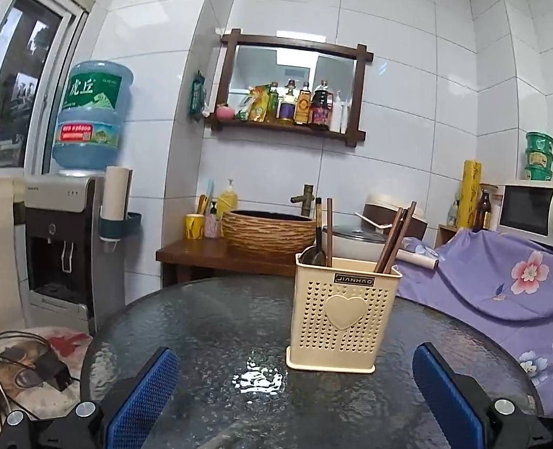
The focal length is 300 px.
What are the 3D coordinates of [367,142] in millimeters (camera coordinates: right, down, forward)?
(451, -423, 1399)

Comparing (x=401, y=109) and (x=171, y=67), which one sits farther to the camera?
(x=401, y=109)

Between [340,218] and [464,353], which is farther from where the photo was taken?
[340,218]

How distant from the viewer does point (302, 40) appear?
1293mm

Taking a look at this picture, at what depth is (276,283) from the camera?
79.1 cm

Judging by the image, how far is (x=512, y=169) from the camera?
105.5cm

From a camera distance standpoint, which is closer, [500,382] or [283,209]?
[500,382]

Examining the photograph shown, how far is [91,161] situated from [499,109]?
6.097 ft

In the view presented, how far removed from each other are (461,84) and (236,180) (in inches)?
55.57

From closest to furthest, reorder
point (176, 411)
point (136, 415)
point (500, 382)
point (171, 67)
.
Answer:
1. point (136, 415)
2. point (176, 411)
3. point (500, 382)
4. point (171, 67)

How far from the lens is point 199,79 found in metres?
1.119

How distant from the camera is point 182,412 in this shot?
0.863ft

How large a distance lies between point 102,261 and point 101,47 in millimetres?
952

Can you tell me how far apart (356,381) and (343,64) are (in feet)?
4.855

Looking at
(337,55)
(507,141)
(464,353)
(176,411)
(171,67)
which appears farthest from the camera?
(337,55)

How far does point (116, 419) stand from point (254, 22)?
68.21 inches

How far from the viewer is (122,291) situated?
3.478 ft

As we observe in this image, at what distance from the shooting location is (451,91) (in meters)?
1.348

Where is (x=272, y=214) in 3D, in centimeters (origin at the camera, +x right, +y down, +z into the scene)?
(-1.9, -4.4, 135.2)

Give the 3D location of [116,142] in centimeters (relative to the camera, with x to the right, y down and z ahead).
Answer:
(-58.2, -31.6, 93.4)

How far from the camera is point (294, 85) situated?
4.292 ft

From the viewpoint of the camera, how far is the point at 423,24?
1.301 m

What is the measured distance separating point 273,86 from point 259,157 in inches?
14.34
